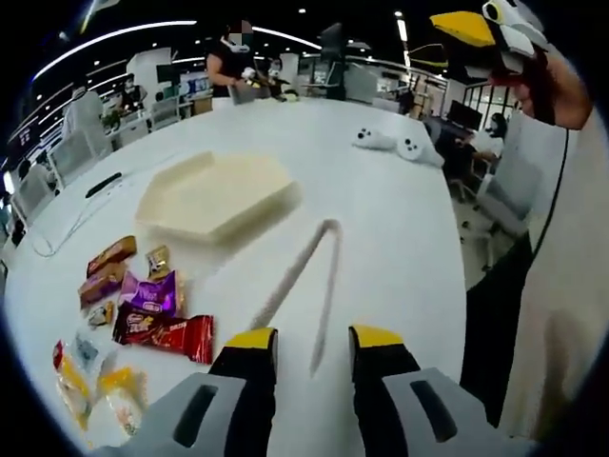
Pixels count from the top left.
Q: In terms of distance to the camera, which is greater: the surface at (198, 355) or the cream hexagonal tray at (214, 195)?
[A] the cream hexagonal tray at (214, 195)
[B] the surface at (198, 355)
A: A
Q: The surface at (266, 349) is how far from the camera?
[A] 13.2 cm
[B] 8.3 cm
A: B
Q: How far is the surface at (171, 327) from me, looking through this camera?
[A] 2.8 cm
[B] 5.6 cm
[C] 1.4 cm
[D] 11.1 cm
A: D
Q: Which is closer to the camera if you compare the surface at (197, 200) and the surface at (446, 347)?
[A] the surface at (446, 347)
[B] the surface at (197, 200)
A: A
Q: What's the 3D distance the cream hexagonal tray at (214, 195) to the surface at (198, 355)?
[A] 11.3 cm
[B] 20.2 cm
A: B
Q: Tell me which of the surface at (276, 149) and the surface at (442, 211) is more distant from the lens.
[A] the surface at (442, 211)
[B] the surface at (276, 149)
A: B
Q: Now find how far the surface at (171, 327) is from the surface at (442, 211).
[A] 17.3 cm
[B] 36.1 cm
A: B
